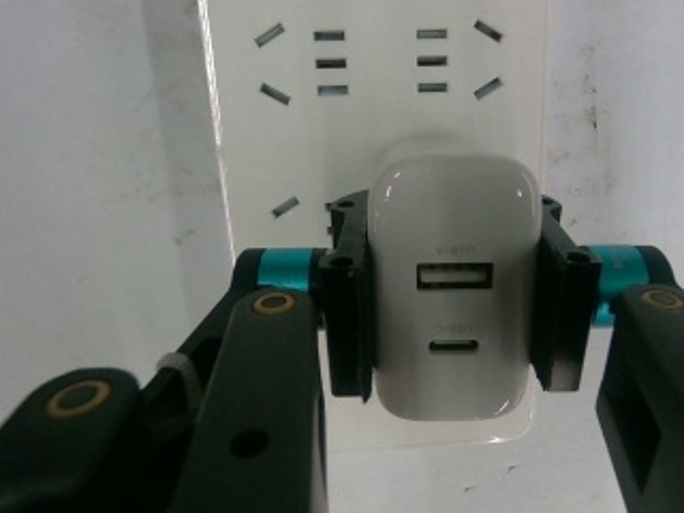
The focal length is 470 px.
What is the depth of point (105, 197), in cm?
14.7
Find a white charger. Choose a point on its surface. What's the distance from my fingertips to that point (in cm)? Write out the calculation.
Where the fingertips would meet: pixel (440, 283), depth ≈ 11.2 cm
White charger: pixel (456, 208), depth ≈ 8.8 cm
Ahead = object depth - fingertip depth = 8.8 - 11.2 = -2.4 cm
Right of the fingertips ≈ 0.1 cm
Down from the fingertips ≈ -1.5 cm
Total distance = sqrt(ahead^2 + right^2 + down^2) = sqrt((-2.4)^2 + 0.1^2 + (-1.5)^2) = 2.8 cm
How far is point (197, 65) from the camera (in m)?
0.140
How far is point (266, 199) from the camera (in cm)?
12.2
